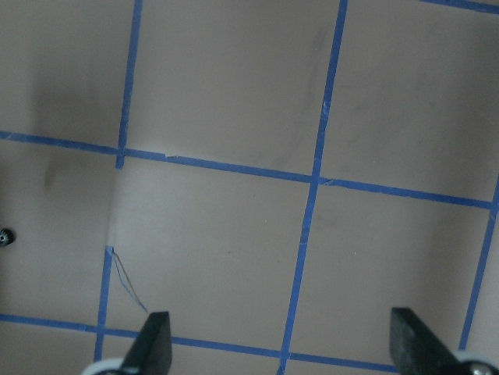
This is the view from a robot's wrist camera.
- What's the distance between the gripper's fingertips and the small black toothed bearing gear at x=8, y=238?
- ~43.4 cm.
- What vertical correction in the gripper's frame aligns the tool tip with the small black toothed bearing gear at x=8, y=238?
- Down 3.9 cm.
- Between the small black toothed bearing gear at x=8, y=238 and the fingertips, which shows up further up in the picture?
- The small black toothed bearing gear at x=8, y=238.
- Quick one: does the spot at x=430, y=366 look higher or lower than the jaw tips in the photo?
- Lower.
